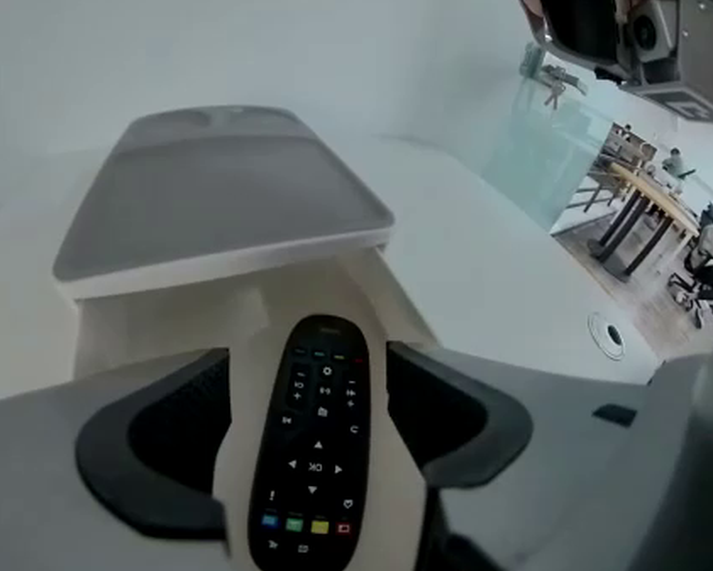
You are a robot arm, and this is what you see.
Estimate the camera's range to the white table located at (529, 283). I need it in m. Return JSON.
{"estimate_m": 0.272}

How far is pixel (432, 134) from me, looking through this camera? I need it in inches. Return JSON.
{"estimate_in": 20.4}

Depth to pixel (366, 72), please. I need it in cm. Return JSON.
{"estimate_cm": 35.7}

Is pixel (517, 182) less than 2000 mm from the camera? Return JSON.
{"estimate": true}

